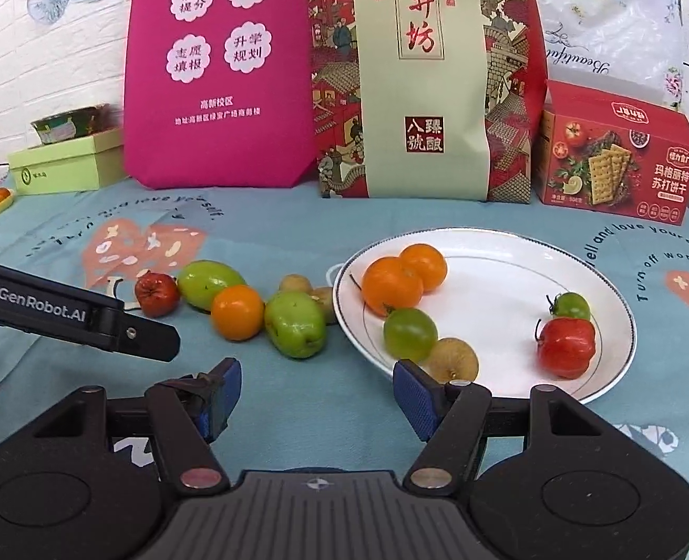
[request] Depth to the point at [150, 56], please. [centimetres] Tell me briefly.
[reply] About 43.5 cm.
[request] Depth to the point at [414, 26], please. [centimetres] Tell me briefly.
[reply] About 32.9 cm.
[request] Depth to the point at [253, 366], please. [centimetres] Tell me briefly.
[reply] About 22.1 cm.
